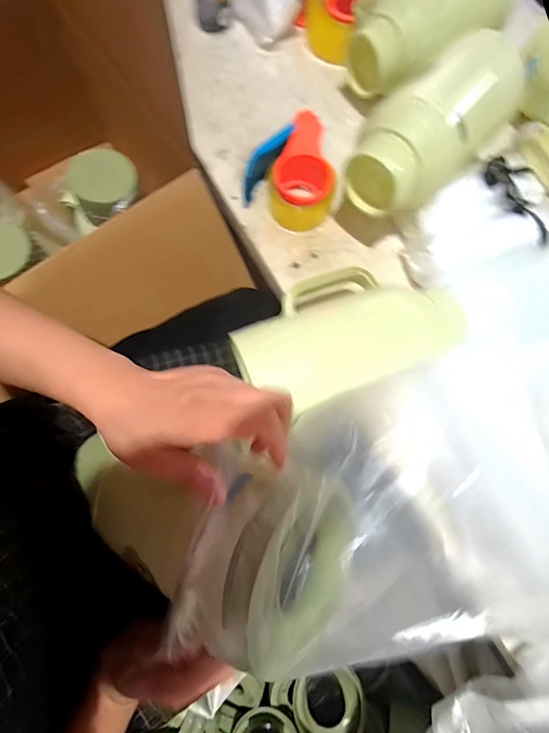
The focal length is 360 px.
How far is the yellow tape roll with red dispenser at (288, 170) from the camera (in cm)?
52.2
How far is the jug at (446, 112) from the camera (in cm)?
46.4
